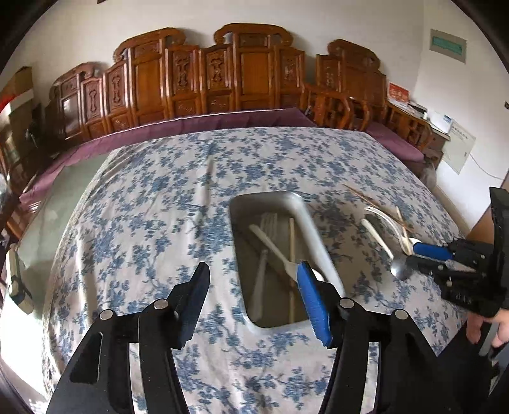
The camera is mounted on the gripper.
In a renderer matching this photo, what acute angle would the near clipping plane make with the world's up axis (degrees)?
44 degrees

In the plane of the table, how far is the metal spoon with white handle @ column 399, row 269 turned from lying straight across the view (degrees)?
78 degrees

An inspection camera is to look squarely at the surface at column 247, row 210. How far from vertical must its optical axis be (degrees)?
70 degrees

